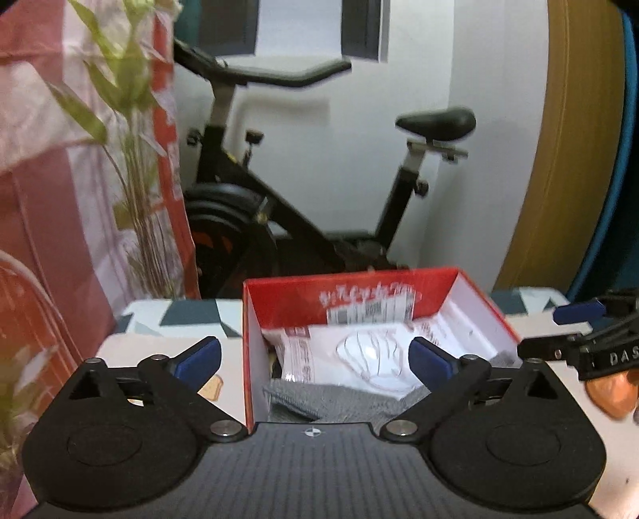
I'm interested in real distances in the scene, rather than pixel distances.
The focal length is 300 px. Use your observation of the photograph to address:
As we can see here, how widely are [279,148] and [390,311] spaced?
2.686 feet

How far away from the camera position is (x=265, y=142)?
1002mm

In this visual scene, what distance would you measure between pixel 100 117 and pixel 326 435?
49.9 centimetres

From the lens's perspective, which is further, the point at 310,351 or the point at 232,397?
the point at 232,397

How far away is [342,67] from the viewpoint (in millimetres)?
494

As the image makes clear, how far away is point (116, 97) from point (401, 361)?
0.580 metres

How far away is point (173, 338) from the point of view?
16.67 inches

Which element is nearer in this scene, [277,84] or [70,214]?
[70,214]

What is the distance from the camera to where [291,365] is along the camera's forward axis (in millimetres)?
305

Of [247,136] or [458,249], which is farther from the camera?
[458,249]

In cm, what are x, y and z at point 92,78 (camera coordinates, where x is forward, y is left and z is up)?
(27.5, 32.3, 27.7)

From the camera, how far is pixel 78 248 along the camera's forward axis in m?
0.324

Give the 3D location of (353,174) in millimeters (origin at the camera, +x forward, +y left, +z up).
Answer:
(1083, -149, 358)

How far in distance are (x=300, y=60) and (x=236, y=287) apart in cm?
82.9

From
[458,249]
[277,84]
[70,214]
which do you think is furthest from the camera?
[458,249]

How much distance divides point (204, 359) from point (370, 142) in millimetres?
1069

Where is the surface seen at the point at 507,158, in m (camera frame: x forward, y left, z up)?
(0.665, -0.541, 0.309)

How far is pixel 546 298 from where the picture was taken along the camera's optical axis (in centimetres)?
54.6

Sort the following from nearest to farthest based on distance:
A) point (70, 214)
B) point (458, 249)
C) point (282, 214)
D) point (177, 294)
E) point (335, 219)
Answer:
point (70, 214) → point (177, 294) → point (282, 214) → point (458, 249) → point (335, 219)

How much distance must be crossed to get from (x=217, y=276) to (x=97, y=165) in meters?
0.612

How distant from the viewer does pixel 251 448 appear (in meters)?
0.051

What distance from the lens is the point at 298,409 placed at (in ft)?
0.794

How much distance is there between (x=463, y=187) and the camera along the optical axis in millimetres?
919
